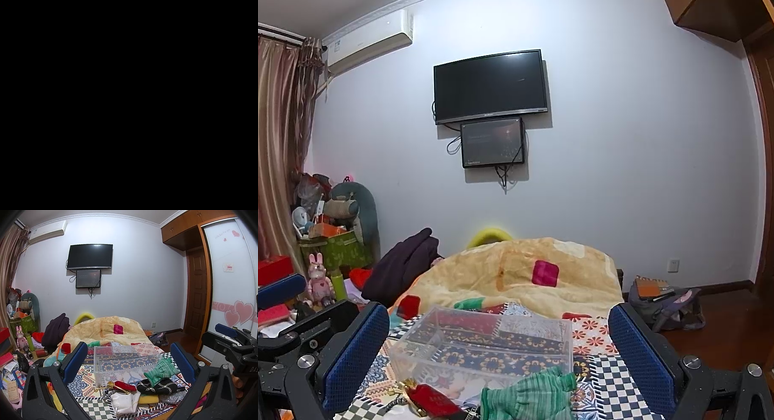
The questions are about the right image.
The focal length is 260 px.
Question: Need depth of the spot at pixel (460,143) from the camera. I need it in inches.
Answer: Looks like 66.1 inches.

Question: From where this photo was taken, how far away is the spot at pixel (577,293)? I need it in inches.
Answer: 30.2 inches or so.

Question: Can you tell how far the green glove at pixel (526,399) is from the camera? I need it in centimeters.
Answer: Somewhere near 22.8 centimeters.

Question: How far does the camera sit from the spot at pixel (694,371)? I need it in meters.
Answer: Close to 0.058 meters.

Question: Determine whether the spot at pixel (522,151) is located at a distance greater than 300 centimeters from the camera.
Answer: No.

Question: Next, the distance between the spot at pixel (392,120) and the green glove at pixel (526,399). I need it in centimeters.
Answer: That's roughly 195.6 centimeters.

